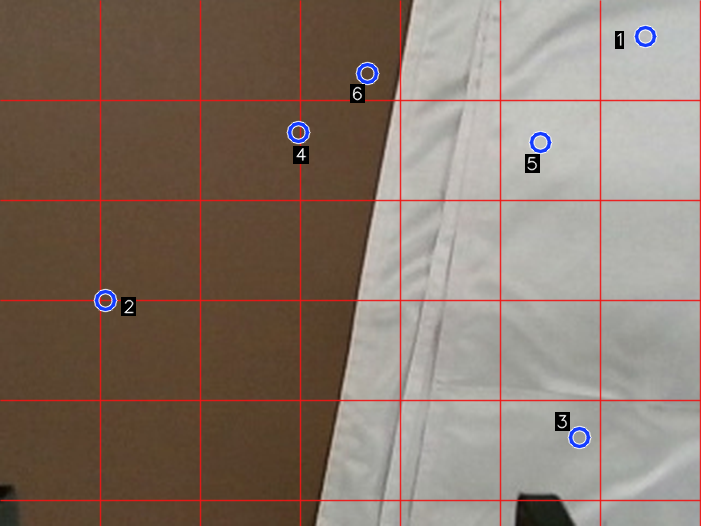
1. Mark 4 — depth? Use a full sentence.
Relative to the camera, mark 4 sits at a depth of 0.537 m.
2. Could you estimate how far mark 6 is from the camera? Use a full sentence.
Relative to the camera, mark 6 sits at a depth of 0.532 m.
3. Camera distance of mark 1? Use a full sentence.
The depth of mark 1 is 0.531 m.
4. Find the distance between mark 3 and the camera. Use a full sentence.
Mark 3 lies at roughly 0.582 m from the camera.
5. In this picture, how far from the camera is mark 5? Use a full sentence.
The depth at mark 5 is 0.542 m.
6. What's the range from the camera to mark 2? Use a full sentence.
The range from the camera to mark 2 is 0.555 m.
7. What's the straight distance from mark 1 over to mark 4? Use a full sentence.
The vector from mark 1 to mark 4 has a length of 0.227 m.
